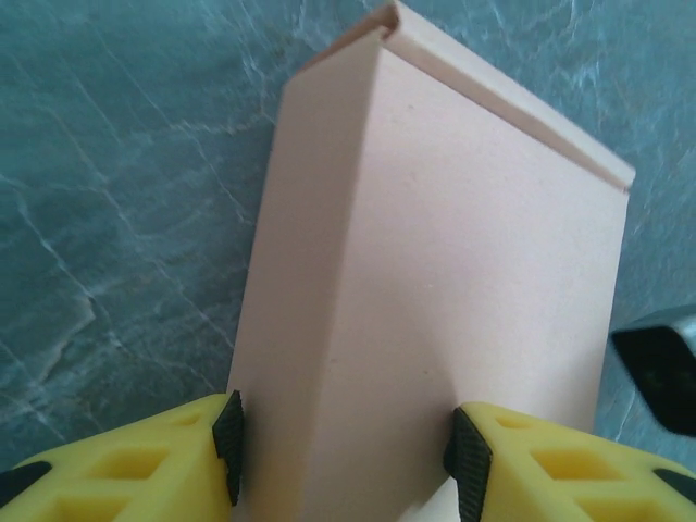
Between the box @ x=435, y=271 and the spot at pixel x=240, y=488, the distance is 6.1 centimetres.
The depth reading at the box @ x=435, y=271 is 8.4 centimetres.
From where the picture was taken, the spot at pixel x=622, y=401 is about 23.6 centimetres away.
